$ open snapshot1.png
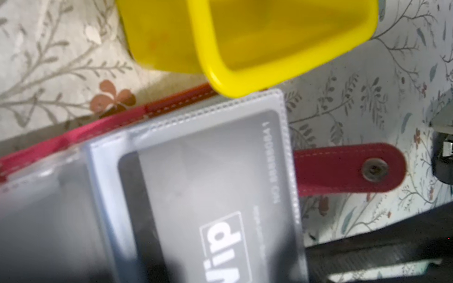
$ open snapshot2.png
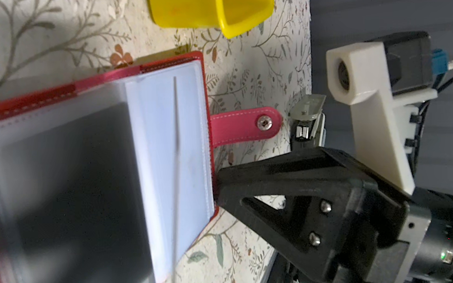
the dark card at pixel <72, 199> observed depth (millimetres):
95
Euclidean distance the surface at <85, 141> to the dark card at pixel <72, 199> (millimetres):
18
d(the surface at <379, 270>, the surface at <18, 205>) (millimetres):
183
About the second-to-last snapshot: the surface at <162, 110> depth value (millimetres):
98
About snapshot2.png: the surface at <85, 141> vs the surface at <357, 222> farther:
surface at <357, 222>
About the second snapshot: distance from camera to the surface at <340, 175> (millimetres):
201
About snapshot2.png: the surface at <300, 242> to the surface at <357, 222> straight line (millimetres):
36
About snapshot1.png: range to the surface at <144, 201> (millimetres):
86
